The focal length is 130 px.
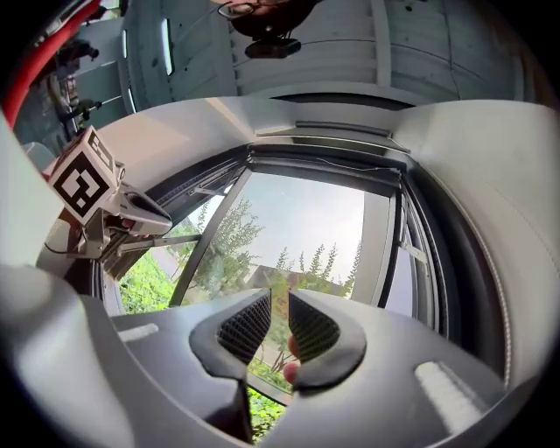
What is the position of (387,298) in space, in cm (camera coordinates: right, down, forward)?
(27.8, 19.0, 25.8)

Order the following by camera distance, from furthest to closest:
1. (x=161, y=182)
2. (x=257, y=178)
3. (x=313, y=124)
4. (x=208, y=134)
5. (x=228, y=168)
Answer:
(x=313, y=124)
(x=257, y=178)
(x=228, y=168)
(x=208, y=134)
(x=161, y=182)

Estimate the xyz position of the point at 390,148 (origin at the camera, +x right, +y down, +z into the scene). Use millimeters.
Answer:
(447, -307, 395)

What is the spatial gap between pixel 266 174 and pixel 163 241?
512 mm

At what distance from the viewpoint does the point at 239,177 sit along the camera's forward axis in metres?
0.599

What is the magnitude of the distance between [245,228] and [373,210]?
0.485 meters

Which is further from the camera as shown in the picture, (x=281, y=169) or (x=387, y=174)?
(x=281, y=169)

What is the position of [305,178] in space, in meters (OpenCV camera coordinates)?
(0.111, -0.194, 0.528)

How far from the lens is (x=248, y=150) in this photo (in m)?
0.604

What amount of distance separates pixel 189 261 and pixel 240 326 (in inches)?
22.31

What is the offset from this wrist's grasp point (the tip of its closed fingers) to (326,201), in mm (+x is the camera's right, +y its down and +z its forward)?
(181, -137, 359)

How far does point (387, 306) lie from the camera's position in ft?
0.817

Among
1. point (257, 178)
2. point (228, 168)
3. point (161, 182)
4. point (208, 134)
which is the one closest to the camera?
point (161, 182)

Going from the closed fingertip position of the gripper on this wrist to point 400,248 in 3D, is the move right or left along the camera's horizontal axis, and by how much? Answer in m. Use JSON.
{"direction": "right", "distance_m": 0.344}

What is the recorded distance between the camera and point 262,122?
2.081 feet

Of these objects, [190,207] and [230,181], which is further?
[230,181]

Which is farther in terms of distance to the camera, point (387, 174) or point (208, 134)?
point (208, 134)

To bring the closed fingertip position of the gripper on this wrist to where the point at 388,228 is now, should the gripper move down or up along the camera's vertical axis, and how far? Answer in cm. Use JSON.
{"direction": "up", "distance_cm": 4.0}

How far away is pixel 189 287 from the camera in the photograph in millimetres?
480

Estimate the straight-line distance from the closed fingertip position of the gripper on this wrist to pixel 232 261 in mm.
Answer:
423

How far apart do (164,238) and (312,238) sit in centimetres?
52.6

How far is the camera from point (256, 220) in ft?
1.714

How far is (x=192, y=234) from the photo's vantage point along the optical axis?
490 mm

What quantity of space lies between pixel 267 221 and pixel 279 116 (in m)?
0.751

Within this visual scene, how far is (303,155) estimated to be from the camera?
0.491 m

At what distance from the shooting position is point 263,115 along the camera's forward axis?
0.624 meters

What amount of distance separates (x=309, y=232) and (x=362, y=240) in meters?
0.181
